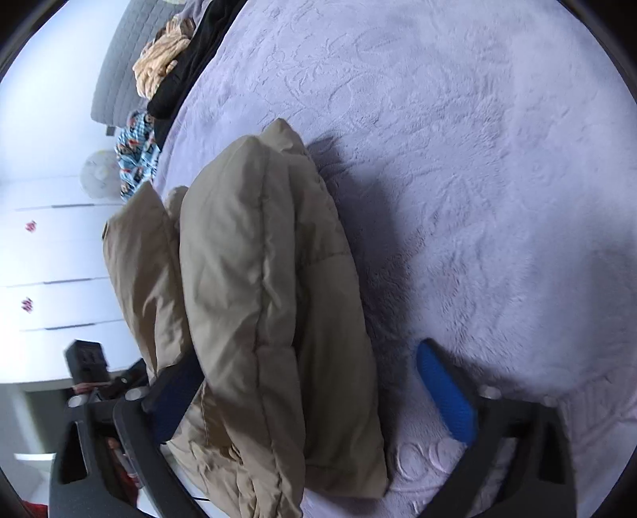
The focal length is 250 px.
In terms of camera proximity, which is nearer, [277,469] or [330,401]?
[277,469]

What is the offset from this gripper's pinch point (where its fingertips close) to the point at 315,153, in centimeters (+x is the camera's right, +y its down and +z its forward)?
(0.0, -11.7, 2.4)

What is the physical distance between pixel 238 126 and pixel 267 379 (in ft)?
0.876

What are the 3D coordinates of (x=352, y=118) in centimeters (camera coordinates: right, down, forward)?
(2.5, -9.7, 13.2)

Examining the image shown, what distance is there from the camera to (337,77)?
0.448ft

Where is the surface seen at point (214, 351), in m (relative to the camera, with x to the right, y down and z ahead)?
(-0.035, 0.029, 0.079)

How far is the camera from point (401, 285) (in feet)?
0.384

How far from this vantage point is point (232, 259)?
0.083m

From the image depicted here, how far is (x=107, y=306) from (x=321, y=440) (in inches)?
85.65

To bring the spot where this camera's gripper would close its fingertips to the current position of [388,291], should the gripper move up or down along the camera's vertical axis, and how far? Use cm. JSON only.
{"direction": "up", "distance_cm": 2.6}

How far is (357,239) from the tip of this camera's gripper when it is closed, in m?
0.059

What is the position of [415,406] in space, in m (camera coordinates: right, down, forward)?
(0.055, 0.073, 0.108)

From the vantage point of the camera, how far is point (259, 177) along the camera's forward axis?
0.086m

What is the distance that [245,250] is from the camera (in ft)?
0.269

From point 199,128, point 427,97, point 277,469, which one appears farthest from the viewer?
point 199,128

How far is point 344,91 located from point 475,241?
0.423ft

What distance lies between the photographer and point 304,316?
0.105m

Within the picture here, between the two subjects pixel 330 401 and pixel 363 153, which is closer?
pixel 330 401

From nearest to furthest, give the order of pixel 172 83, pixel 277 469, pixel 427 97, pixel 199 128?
1. pixel 277 469
2. pixel 427 97
3. pixel 199 128
4. pixel 172 83

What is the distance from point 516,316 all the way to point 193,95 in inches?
25.18

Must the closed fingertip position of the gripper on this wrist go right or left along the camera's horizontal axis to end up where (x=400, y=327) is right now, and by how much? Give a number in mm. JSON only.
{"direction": "right", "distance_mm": 44}

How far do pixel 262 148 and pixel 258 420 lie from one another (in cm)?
10.6

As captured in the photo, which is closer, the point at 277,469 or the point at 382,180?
the point at 277,469

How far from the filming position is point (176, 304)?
0.370 feet

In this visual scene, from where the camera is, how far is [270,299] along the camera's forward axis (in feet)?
0.272

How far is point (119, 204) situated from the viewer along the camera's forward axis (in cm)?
176.3
